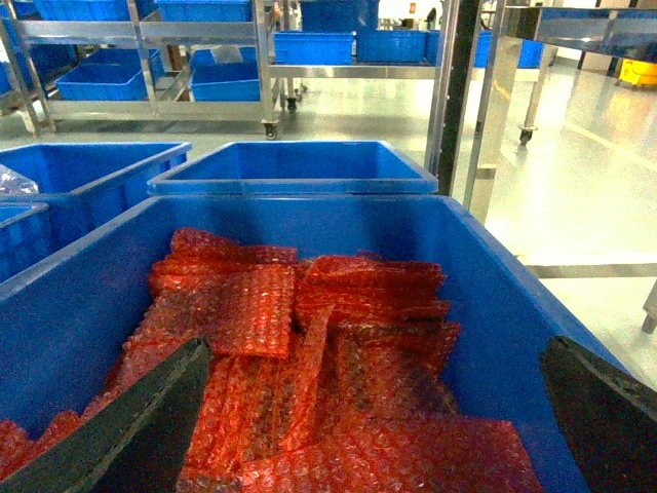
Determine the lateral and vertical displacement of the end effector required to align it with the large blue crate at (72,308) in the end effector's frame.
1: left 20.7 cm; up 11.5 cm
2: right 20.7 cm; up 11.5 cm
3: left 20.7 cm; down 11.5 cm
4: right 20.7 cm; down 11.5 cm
3
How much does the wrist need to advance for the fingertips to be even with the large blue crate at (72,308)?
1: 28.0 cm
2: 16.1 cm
2
